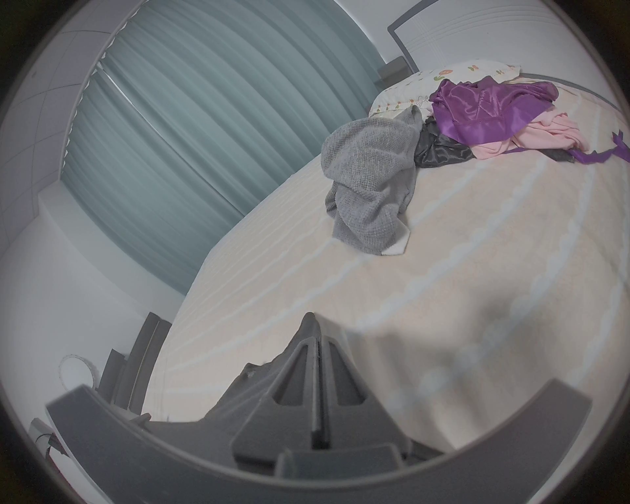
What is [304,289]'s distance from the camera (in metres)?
0.245

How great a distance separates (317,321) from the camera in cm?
18.5

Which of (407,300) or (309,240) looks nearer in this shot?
(407,300)

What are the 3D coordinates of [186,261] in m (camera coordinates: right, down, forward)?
(-1.444, 0.101, 1.652)

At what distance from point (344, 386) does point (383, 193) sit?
7.20 inches

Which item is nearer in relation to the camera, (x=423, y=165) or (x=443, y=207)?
(x=443, y=207)

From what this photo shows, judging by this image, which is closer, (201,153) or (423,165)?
(423,165)

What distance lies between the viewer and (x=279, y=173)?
4.036 ft

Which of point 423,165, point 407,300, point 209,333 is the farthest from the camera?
point 209,333

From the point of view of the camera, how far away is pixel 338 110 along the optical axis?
39.45 inches

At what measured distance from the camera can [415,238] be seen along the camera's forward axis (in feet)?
0.585

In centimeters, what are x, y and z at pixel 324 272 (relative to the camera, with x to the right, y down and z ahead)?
(1.5, 2.9, 24.2)

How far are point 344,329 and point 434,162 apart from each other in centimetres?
28.4

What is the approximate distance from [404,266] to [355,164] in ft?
0.450

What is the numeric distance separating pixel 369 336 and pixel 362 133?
266 millimetres

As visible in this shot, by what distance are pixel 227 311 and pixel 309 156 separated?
3.885 feet

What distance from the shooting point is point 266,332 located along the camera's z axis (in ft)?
0.773

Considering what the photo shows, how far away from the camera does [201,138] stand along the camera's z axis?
996mm

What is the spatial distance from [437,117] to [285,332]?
1.352 ft

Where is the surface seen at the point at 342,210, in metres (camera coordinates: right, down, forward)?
(0.035, -0.050, 0.202)

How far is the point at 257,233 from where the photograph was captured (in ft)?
2.079

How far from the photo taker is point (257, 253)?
1.596 ft

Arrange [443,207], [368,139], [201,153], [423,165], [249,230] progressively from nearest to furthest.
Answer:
1. [443,207]
2. [368,139]
3. [423,165]
4. [249,230]
5. [201,153]
